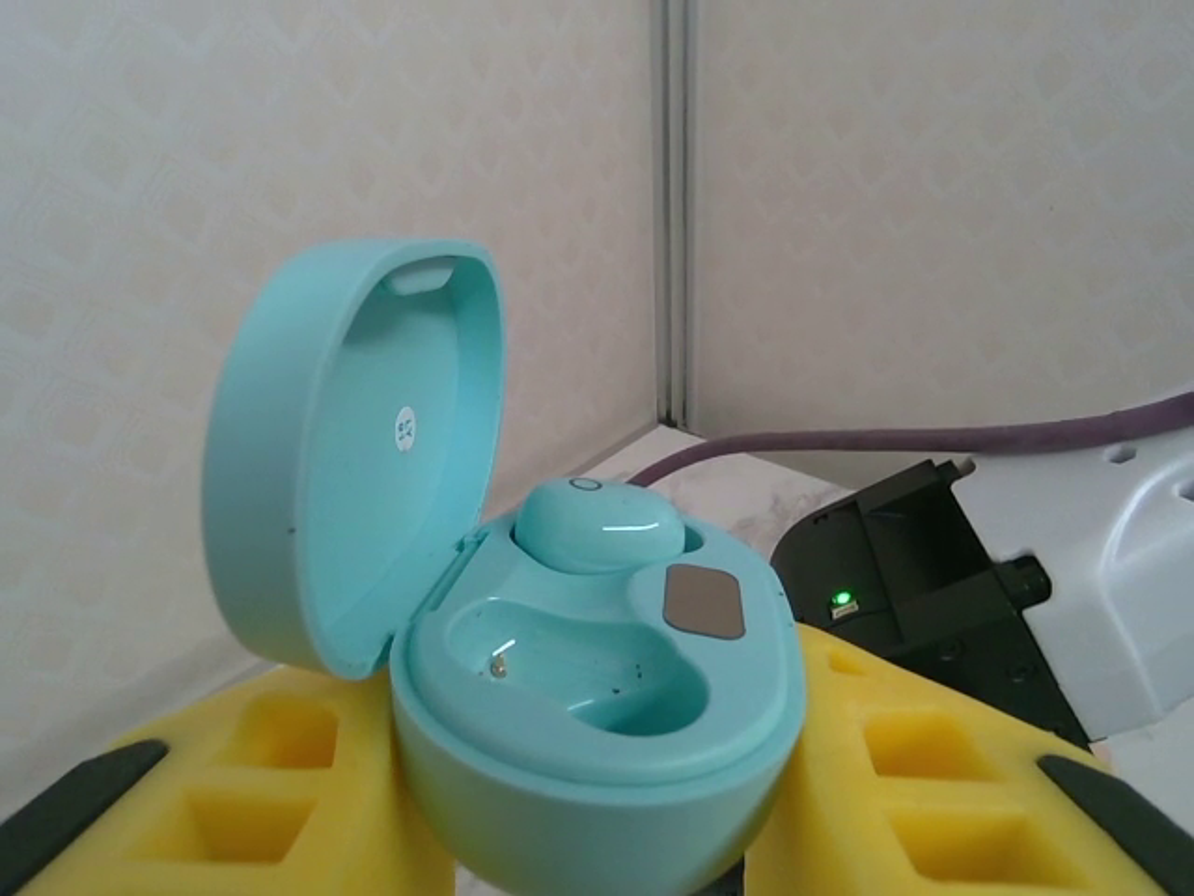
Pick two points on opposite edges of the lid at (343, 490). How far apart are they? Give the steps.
Physical span ≈ 3.6 cm
Edge pixels: (314, 666), (385, 241)
Apparent span = √((385 - 314)² + (666 - 241)²) = 431 px
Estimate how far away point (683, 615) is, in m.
0.076
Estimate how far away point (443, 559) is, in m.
0.089
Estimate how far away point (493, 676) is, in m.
0.069
